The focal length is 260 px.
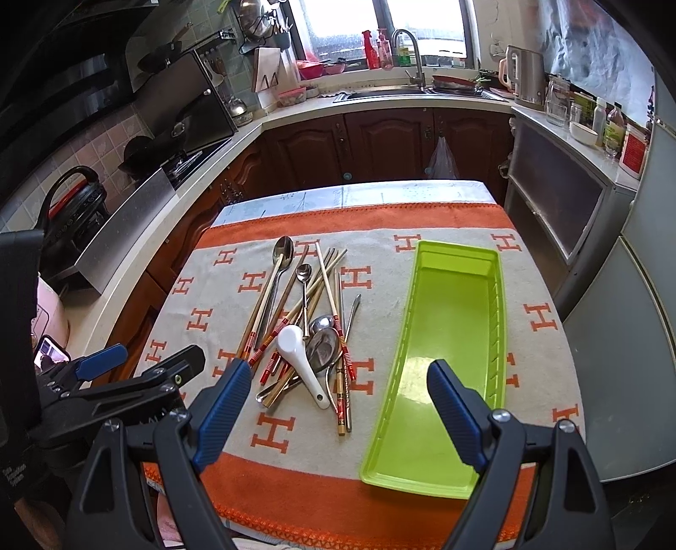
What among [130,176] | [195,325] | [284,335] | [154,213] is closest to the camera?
[284,335]

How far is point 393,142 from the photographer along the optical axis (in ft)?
3.07

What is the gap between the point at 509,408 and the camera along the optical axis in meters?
0.22

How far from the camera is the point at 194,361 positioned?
143 mm

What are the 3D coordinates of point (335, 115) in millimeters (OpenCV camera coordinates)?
(-13, -706, 866)

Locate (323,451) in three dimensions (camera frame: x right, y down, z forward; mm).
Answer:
(-16, 169, 238)

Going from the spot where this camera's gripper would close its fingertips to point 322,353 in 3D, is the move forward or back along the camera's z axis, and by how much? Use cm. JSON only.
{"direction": "forward", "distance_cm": 16.5}

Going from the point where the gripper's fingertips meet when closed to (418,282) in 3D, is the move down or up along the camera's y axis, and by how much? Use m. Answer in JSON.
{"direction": "up", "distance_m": 0.049}

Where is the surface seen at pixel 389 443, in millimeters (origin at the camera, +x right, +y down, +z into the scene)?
(52, 155, 229)

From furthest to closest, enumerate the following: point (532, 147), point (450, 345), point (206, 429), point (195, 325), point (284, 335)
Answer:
point (532, 147) > point (195, 325) > point (284, 335) > point (450, 345) > point (206, 429)

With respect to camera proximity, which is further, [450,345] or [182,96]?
[182,96]

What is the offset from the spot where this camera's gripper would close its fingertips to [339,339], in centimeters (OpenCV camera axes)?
(0.0, 2.2, 18.0)

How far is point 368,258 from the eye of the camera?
401 millimetres

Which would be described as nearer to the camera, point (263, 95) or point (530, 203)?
point (530, 203)

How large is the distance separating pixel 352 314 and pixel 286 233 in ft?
0.78

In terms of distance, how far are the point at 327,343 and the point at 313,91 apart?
1.42 metres

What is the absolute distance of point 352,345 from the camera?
12.39 inches

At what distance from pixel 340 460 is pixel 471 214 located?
44.9cm

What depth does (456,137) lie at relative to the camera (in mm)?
864

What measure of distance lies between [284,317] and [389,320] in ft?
0.48

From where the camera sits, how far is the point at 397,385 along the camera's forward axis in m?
0.27

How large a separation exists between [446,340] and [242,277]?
1.122ft

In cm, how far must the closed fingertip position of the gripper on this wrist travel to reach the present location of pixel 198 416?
7.5

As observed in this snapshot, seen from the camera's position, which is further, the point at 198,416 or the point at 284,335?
the point at 284,335

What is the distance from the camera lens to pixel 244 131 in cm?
85.4

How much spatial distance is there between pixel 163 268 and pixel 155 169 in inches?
18.80

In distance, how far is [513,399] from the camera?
224 millimetres
